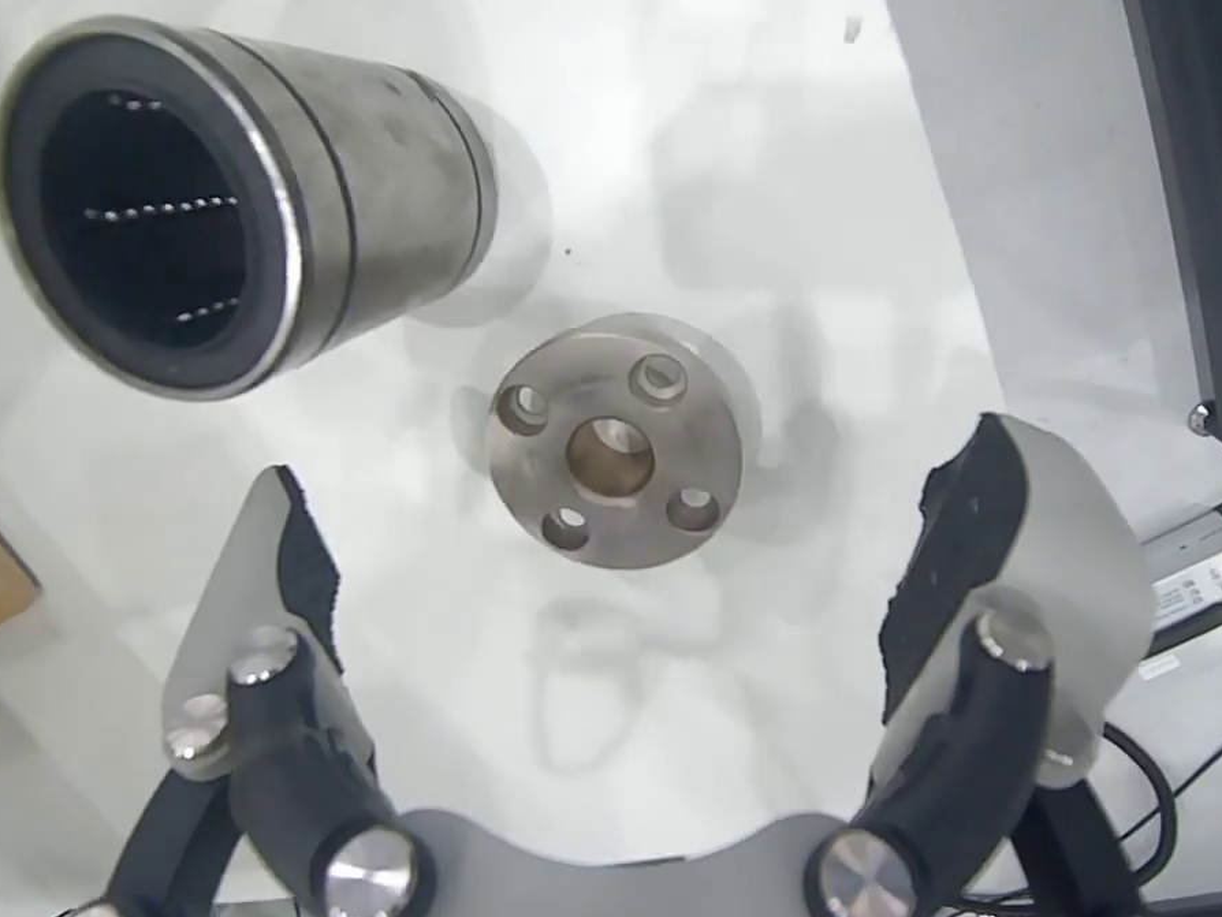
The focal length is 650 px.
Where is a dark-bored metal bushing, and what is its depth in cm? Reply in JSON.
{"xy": [319, 166], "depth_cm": 8.4}
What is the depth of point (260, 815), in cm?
6.6
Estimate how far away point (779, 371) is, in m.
0.14
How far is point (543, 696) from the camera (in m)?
0.20
